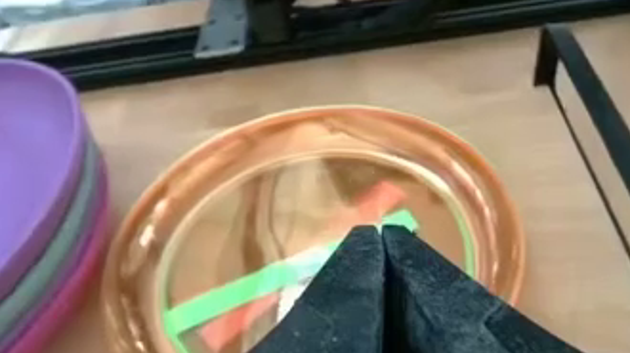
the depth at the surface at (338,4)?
66.4 cm
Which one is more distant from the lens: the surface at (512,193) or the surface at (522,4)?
the surface at (522,4)
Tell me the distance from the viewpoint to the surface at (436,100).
56.1 cm
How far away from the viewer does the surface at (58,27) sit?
80.5 cm
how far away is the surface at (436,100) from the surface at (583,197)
31.6 cm
